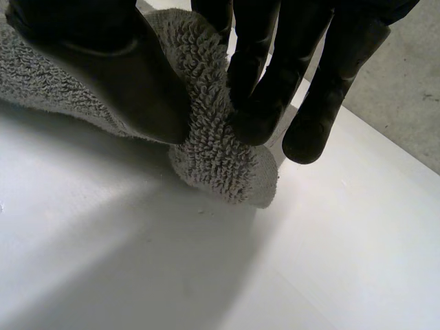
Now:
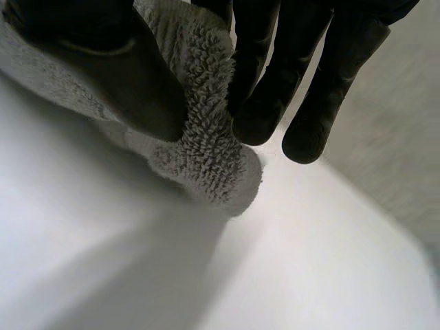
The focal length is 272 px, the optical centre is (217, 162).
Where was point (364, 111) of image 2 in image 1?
[416, 63]
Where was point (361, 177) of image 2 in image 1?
[413, 138]
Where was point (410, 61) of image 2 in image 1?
out of view
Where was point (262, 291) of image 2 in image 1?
[330, 246]
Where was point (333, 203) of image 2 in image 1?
[386, 164]
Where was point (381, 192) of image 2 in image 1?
[437, 154]
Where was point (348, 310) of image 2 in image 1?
[424, 270]
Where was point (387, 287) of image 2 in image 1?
out of view
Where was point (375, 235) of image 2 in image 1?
[436, 197]
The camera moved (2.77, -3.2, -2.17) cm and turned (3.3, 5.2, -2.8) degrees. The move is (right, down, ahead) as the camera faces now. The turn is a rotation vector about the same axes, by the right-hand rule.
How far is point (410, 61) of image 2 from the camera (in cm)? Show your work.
Match in image 1: out of view, so can't triangulate
Estimated depth ≈ 53.4 cm
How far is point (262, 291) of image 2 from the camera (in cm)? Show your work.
Match in image 1: (330, 246)
Lens distortion: small
With the camera's turn undone = (330, 246) rotated by (-3.3, -5.2, 2.8) degrees = (299, 265)
Shift in x = 299 - 262 = 37 px
Pixels from centre = 299 - 217 = 82 px
Depth = (focal length · move right - pixels from centre · move ahead) / shift = (272 · 2.77 - 82 · (-2.17)) / 37 = (753.44 - (-177.94)) / 37 = 931.38 / 37 = 25.2 cm
